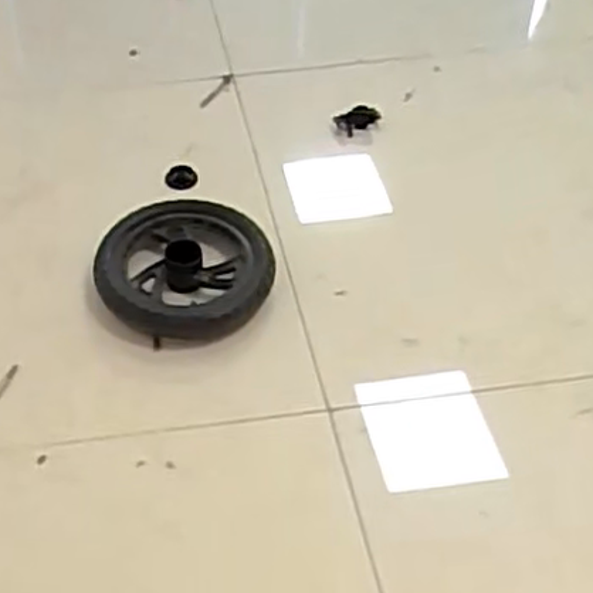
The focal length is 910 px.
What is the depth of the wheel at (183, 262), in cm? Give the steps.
Endpoints: (92, 267), (276, 267)
Real size ~ 28.2 cm
Apparent size = 276 - 92 = 184 px
Depth = focal length * real size / apparent size = 910 * 28.2 / 184 = 139.5 cm
